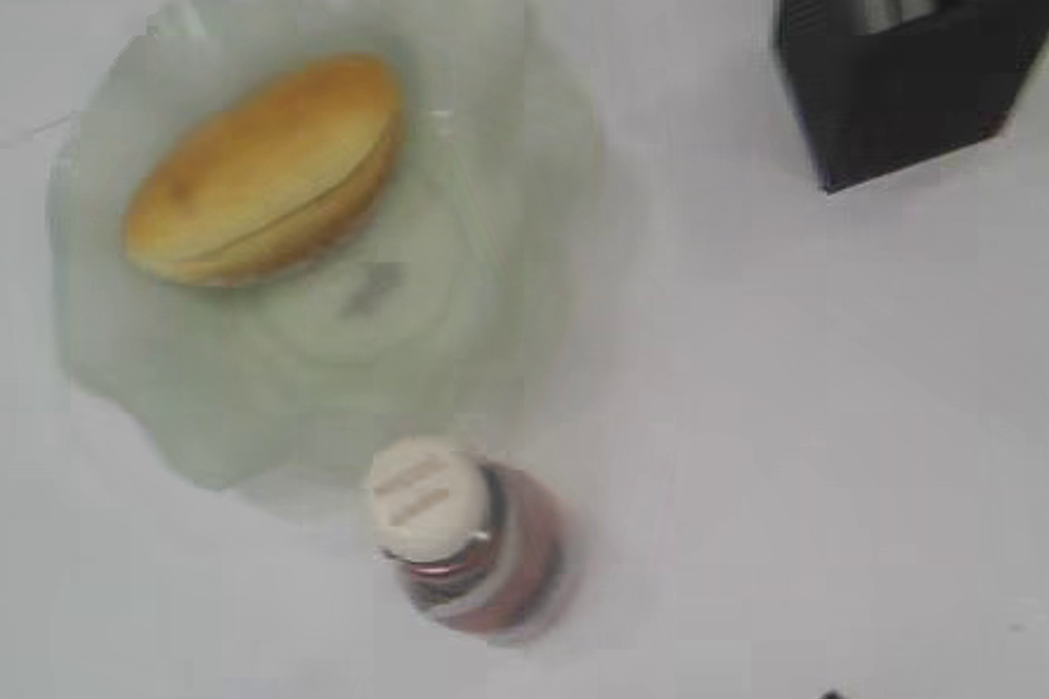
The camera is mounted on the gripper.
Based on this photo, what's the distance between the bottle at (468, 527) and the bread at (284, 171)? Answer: 20.3 cm
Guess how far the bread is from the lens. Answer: 43.7 cm
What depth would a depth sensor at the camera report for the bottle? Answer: 30.1 cm
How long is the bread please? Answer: 11.8 cm
